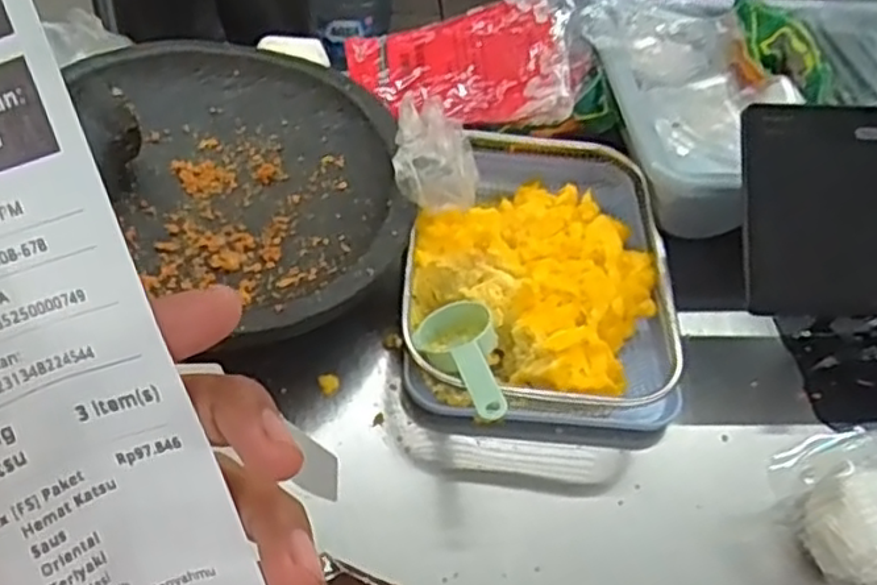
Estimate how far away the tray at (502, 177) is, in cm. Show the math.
Endpoints: (541, 137), (541, 422)
Real size ≈ 24.5 cm
Apparent size = 422 - 137 = 285 px
Focal length ≈ 810 px
Distance = focal length * real size / apparent size = 810 * 24.5 / 285 = 69.6 cm
